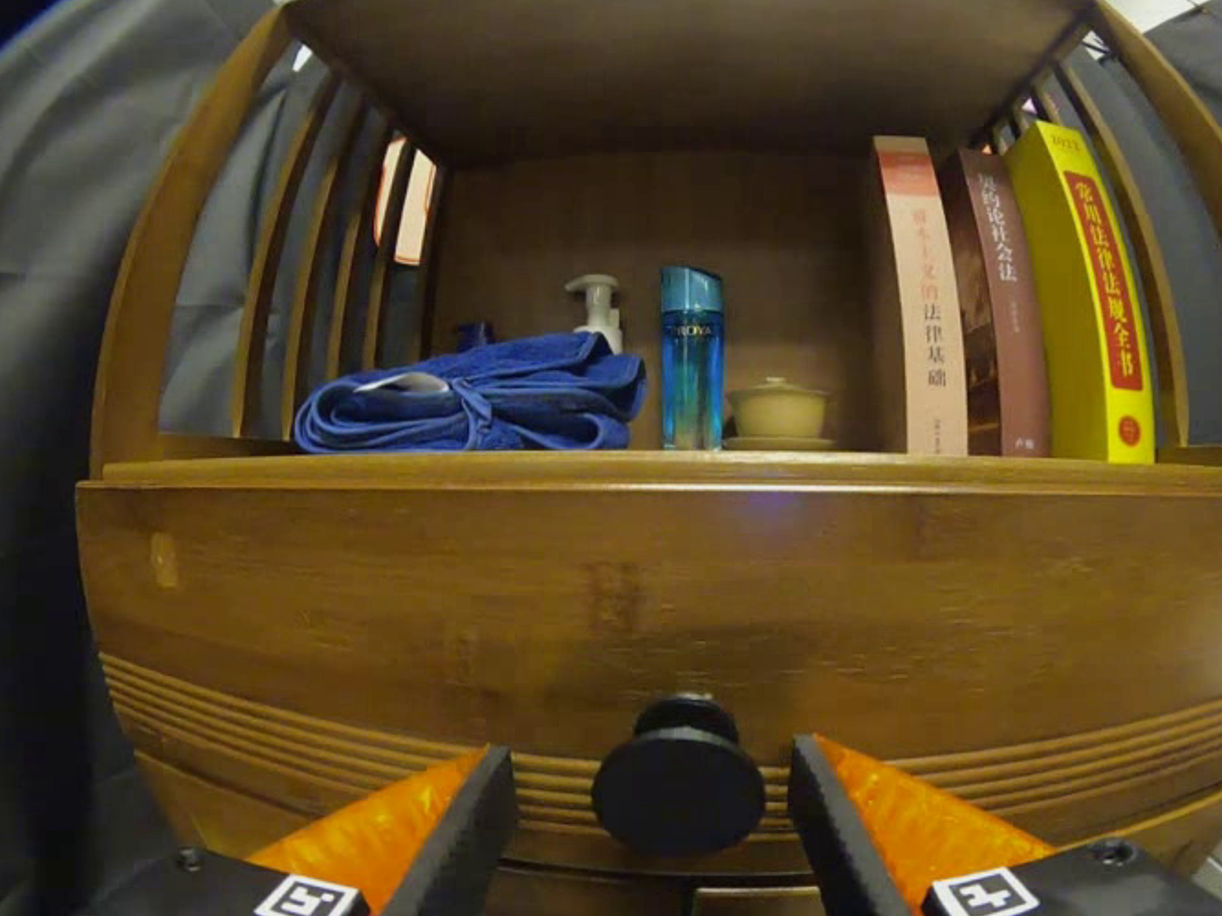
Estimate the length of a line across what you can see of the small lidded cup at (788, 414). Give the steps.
True span ≈ 8.1 cm
Edge pixels: (735, 414), (827, 414)
Span in the image = 827 − 735 = 92 px
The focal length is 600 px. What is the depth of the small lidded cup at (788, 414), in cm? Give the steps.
Distance from the camera = focal length × true span ÷ span in the image = 600 × 8.1 ÷ 92 = 52.8 cm
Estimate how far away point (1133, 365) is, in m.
0.284
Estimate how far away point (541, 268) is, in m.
0.580
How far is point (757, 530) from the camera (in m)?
0.175
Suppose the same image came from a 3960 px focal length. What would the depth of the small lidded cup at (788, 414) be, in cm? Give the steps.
Distance from the camera = focal length × true span ÷ span in the image = 3960 × 8.1 ÷ 92 = 348.7 cm
